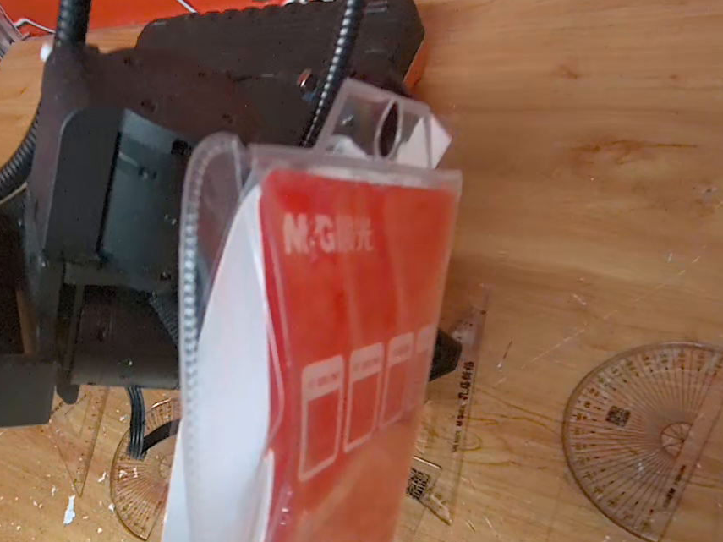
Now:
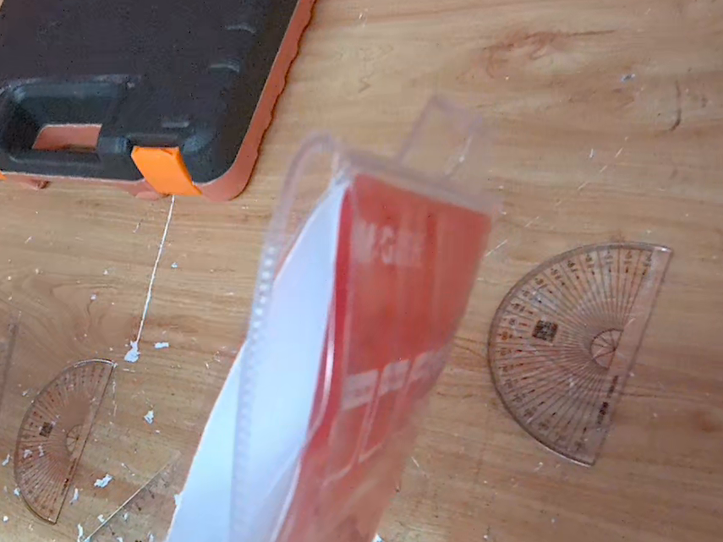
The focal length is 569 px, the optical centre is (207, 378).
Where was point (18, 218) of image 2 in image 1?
hidden
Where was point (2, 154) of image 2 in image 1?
hidden
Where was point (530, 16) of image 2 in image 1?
[617, 124]
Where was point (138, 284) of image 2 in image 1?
hidden
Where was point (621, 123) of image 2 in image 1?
[700, 232]
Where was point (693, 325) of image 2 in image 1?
out of view
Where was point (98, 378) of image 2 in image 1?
hidden
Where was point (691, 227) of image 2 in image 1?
out of view
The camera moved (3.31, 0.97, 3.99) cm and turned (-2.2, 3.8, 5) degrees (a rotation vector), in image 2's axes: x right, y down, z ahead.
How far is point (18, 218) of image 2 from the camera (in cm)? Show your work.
In image 1: hidden, so can't triangulate
Depth by eye ≈ 45.7 cm
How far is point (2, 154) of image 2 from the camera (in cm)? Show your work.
In image 1: hidden, so can't triangulate
Depth by eye ≈ 42.0 cm
